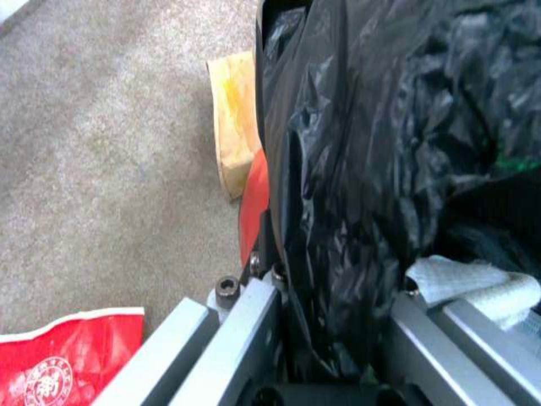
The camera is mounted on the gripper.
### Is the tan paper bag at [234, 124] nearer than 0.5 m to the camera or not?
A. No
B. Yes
B. Yes

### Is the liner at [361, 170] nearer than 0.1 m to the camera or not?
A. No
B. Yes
B. Yes

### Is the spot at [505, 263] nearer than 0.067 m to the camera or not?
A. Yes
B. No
B. No

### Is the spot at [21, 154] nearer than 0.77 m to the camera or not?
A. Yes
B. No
A. Yes

